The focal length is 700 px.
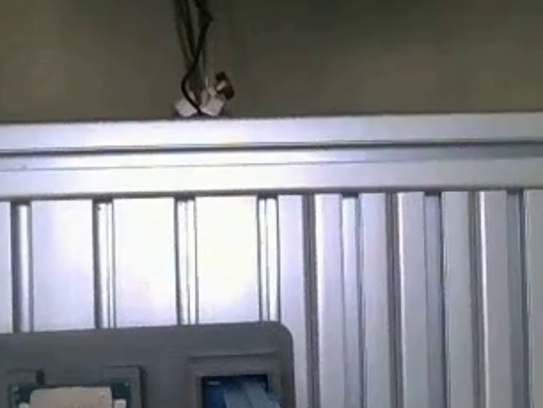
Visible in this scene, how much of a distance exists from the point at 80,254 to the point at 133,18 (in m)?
0.987

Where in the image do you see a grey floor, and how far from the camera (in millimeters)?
(455, 11), 1259 millimeters

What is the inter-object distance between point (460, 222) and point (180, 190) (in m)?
0.136

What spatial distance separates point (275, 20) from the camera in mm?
1234

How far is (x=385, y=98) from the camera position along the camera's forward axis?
122.3cm

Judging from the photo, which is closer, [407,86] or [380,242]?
[380,242]

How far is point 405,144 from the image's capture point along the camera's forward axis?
35.0 centimetres

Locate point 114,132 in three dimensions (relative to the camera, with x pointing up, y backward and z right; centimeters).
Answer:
(3.4, -33.7, -7.5)

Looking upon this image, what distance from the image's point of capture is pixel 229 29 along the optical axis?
122.8 centimetres

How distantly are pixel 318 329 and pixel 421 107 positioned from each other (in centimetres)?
95.3

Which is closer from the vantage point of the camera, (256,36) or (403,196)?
(403,196)

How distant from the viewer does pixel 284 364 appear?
31.9cm

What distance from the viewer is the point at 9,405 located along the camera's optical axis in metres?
0.297

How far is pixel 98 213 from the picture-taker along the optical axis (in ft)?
1.095

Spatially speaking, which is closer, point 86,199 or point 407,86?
point 86,199

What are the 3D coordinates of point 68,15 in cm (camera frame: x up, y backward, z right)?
(32.7, -123.4, -35.4)

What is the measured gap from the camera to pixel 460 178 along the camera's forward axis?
1.139 feet

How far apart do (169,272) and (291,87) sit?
0.916 m
